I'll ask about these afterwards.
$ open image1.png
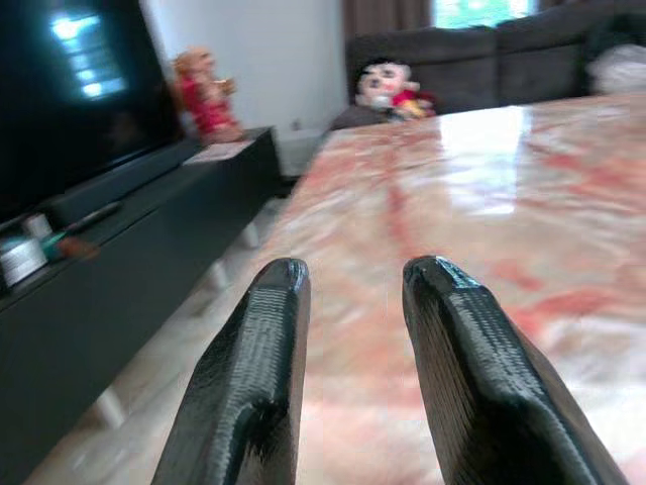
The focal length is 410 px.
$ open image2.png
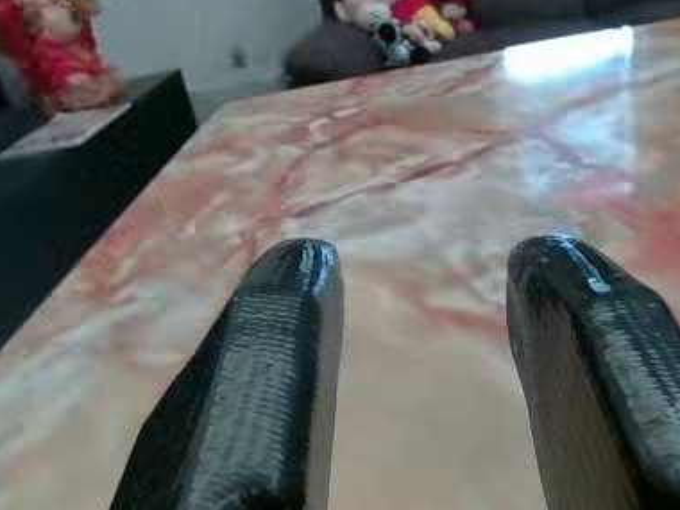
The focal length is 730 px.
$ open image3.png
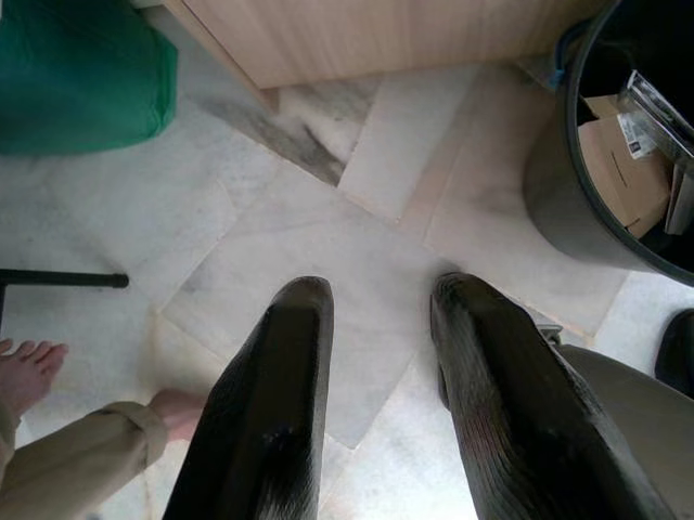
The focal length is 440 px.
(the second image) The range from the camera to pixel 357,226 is 0.485 meters.
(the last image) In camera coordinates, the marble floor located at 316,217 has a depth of 0.684 meters.
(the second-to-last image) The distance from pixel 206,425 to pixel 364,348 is 0.301 meters.
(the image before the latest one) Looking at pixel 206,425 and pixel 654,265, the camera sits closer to pixel 206,425.
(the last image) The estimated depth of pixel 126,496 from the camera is 0.716 meters.
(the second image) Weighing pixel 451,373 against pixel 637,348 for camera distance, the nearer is pixel 637,348.
